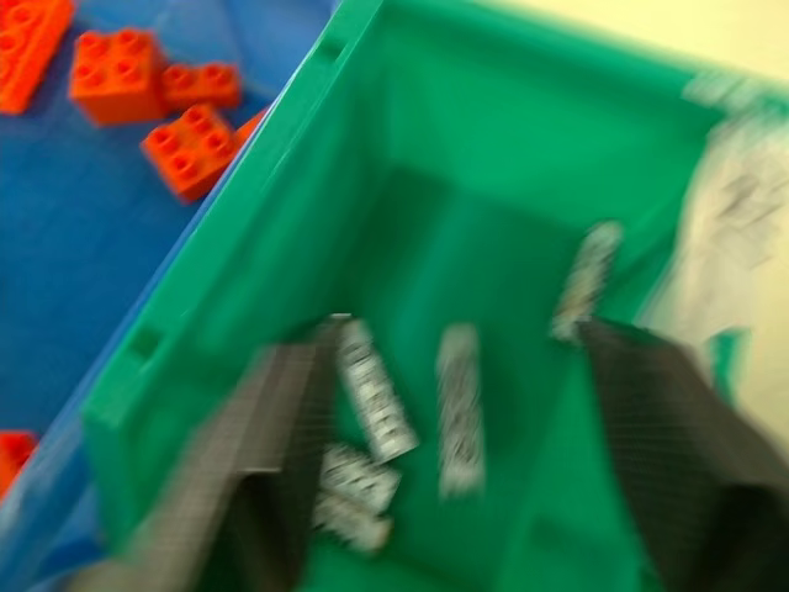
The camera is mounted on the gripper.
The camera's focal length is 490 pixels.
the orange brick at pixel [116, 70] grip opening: 3.5 cm
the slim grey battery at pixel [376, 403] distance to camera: 17.4 cm
